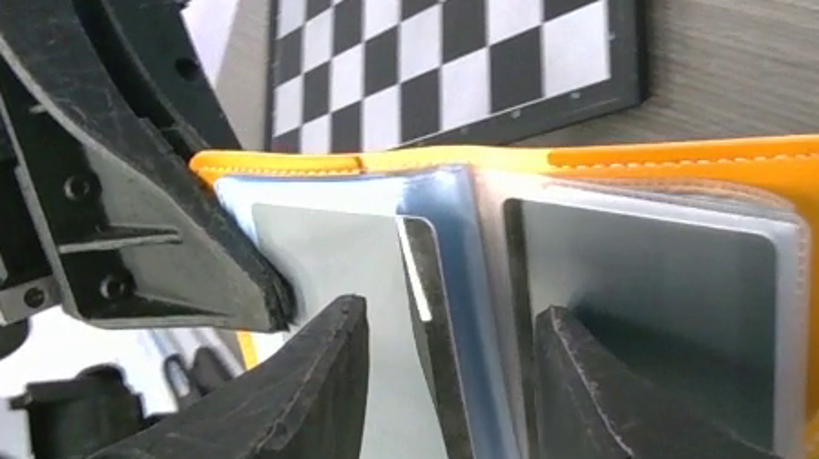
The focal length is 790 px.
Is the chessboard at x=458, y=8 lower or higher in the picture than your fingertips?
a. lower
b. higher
b
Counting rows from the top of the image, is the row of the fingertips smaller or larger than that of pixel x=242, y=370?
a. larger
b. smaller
b
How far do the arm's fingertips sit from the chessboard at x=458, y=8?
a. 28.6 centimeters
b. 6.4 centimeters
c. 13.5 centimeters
a
